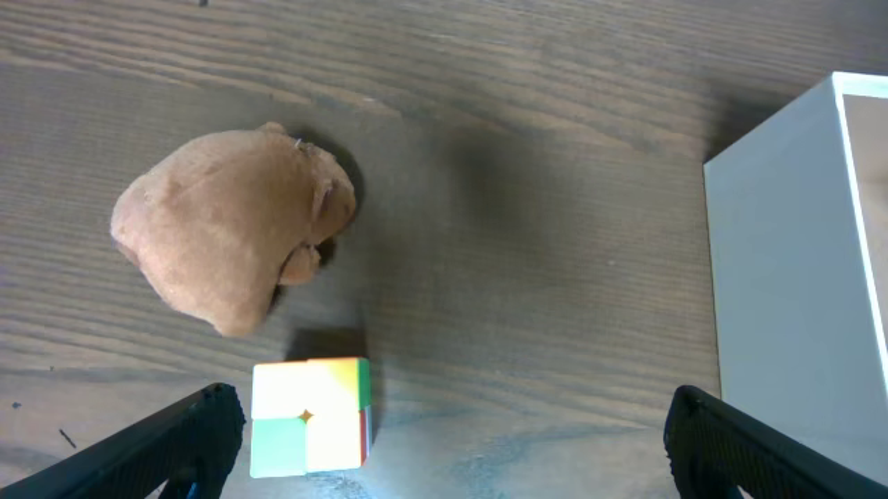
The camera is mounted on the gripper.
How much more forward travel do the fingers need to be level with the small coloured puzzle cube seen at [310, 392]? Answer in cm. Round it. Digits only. 9
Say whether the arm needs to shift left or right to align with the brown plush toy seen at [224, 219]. left
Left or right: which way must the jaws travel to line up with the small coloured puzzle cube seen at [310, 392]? left
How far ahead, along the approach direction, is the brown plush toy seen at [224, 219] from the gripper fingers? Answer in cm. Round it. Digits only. 11
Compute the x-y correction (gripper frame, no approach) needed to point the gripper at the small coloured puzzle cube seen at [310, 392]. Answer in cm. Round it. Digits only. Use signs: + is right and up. [-6, -8]
